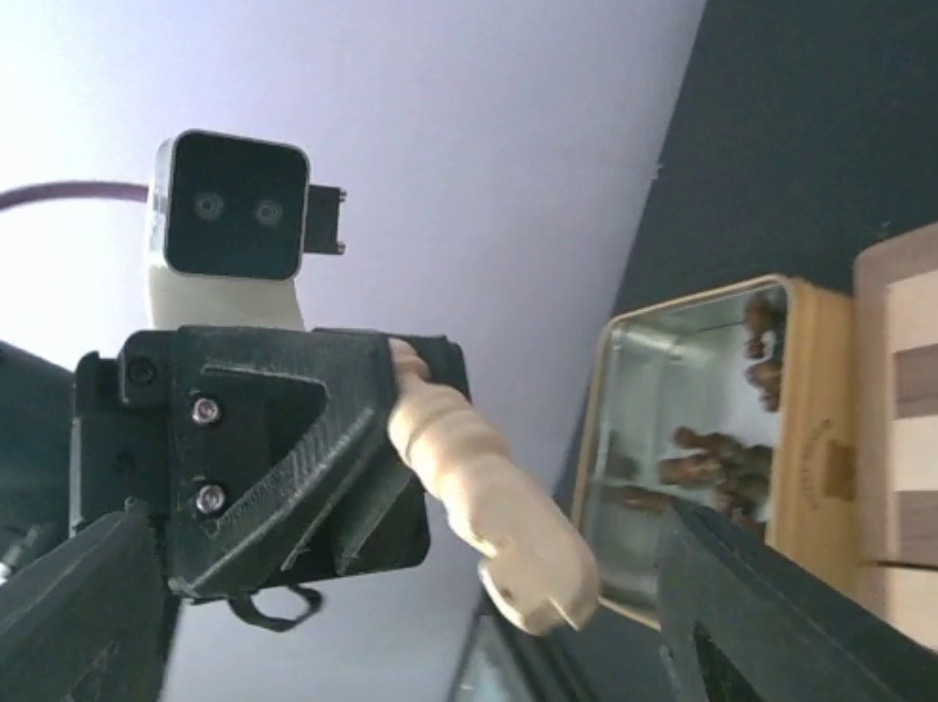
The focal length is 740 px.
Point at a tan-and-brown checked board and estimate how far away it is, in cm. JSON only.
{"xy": [929, 280], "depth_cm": 31.2}
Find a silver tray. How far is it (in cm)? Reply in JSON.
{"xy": [672, 363], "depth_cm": 51.5}
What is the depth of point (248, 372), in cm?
17.3
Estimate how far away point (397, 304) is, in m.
0.685
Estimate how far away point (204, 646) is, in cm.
70.6
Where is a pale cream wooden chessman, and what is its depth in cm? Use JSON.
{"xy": [538, 572], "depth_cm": 10.6}
